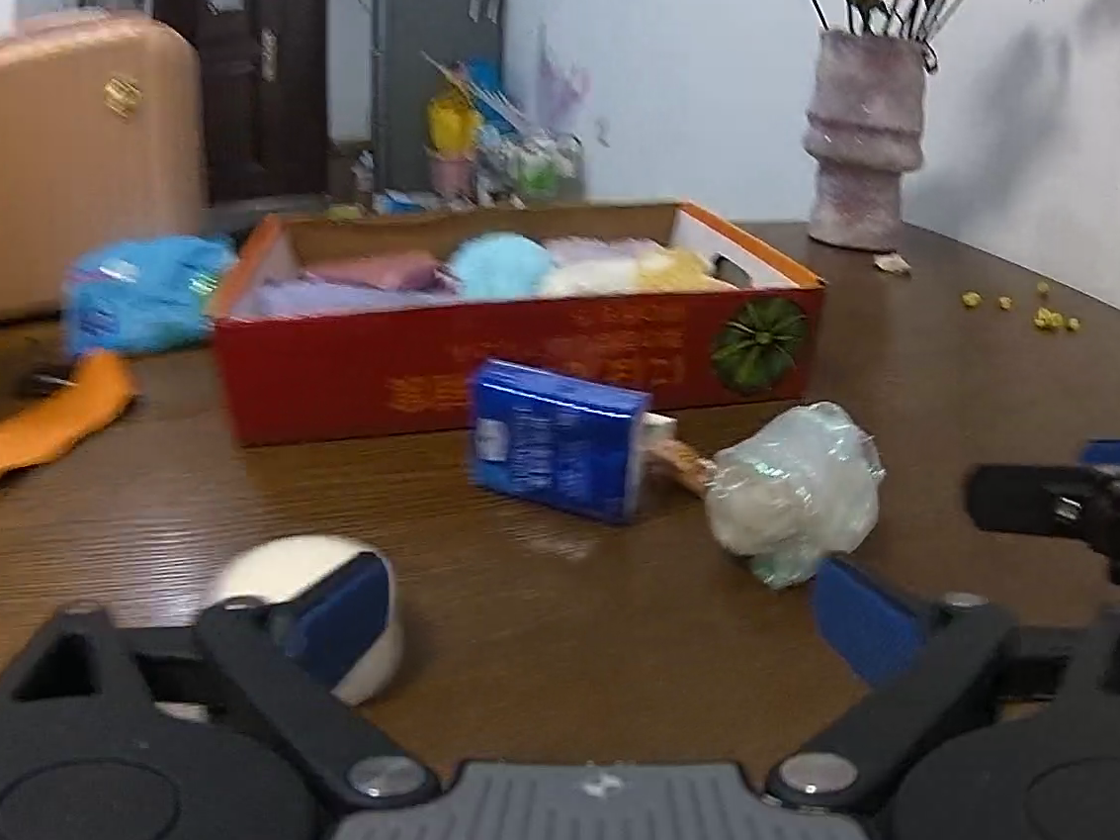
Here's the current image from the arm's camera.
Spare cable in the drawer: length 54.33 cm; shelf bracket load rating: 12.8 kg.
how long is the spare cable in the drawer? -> The spare cable is 54.33 cm long.
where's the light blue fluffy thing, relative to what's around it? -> It's in the red cardboard box, among other soft items.
width of the blue tissue pack near (556, 451) (metres)? Leave out the unit. -> 0.077
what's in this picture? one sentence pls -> A gripper with blue pads faces a brown wooden table holding a red box of soft colourful items, some packets and wrapped things, and a vase in the back.
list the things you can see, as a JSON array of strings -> ["red cardboard box", "soft colourful items in the box", "blue packets", "clear shiny plastic wrap", "round white object", "orange strip", "pinkish vase with stems", "tan case", "small yellow bits", "brown wooden table", "dark door", "gripper with blue pads"]
